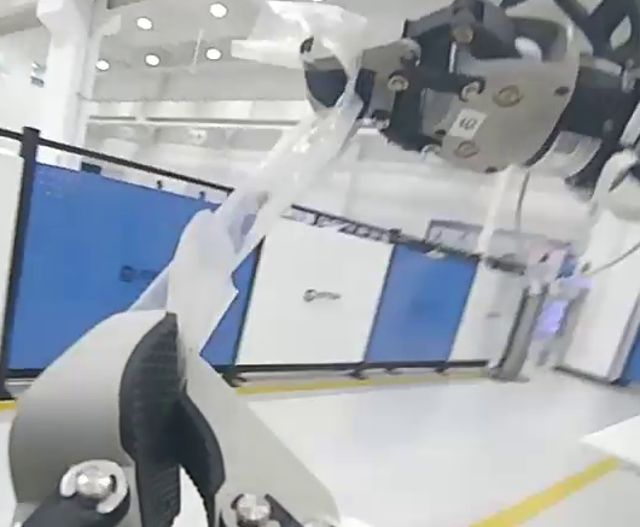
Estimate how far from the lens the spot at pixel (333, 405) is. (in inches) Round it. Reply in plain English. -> In camera coordinates, the spot at pixel (333, 405) has a depth of 136 inches.
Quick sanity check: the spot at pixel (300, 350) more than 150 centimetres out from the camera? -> yes
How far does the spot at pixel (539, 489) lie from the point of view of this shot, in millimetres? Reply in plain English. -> Along the camera's viewing axis, the spot at pixel (539, 489) is 3000 millimetres out.
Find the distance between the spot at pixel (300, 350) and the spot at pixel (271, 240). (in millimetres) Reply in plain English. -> Measured in 3D, the distance from the spot at pixel (300, 350) to the spot at pixel (271, 240) is 788 millimetres.
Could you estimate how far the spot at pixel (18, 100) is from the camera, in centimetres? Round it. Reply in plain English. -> Relative to the camera, the spot at pixel (18, 100) sits at a depth of 591 centimetres.
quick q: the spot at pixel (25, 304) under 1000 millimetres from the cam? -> no
